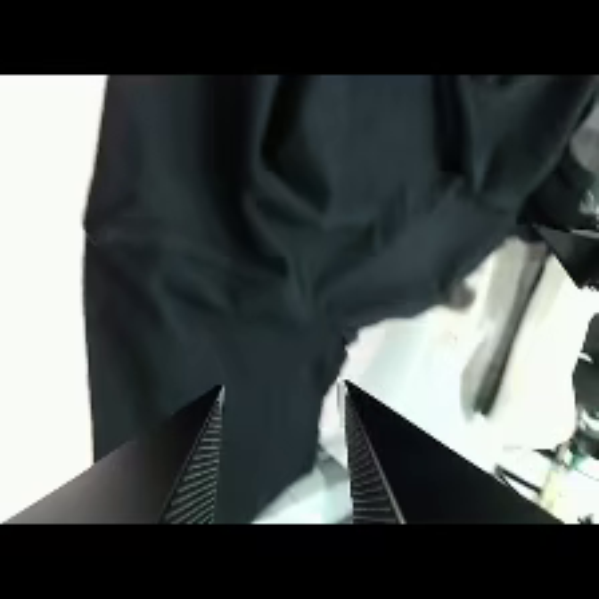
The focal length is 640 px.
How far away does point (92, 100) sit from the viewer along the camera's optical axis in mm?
202

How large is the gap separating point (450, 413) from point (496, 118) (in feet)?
1.265

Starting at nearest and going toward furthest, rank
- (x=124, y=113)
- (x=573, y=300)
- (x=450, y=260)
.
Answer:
(x=124, y=113), (x=450, y=260), (x=573, y=300)

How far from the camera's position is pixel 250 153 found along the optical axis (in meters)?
0.270

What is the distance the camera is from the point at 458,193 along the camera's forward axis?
487mm

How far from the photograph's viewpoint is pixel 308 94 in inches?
11.41

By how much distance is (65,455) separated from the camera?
250mm

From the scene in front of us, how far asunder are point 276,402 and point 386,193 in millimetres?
143

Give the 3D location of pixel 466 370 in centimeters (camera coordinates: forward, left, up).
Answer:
(75.5, -22.0, -7.1)

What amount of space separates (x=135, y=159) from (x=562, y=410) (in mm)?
874

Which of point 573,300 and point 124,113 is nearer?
point 124,113

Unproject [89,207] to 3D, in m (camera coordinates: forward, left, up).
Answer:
(0.215, 0.064, 0.034)

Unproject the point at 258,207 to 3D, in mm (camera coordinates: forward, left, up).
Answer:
(287, 9, 46)

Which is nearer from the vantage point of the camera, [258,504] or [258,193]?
[258,193]

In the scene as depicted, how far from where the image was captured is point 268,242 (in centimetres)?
30.0

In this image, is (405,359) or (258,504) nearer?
(258,504)

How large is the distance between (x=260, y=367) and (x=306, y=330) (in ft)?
0.126

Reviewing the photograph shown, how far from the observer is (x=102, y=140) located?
210 mm

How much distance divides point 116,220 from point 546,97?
44.4 centimetres

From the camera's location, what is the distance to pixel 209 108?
246 mm

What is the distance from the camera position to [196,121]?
0.243 metres

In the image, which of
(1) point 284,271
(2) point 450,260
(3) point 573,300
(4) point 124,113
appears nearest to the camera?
(4) point 124,113

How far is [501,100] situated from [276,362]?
0.292 meters
